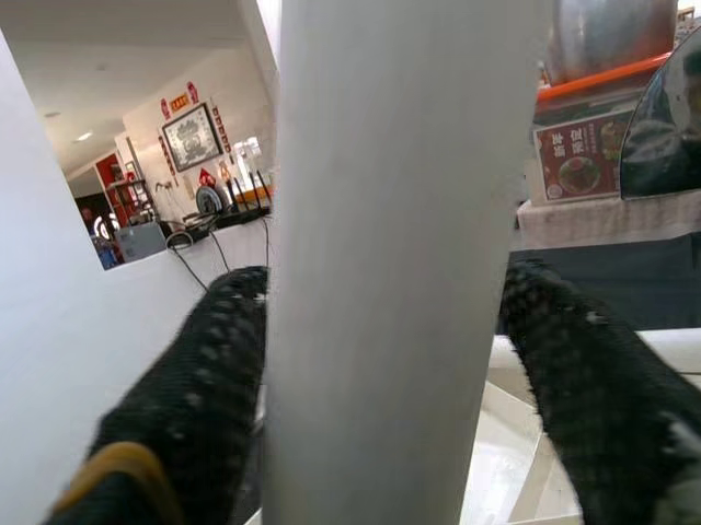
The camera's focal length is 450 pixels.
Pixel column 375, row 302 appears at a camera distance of 6.2 centimeters.
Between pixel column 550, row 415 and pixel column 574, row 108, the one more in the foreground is pixel column 550, row 415.
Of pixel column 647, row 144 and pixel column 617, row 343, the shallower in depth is pixel column 617, row 343.
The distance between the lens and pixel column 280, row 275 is 6.4 centimeters.
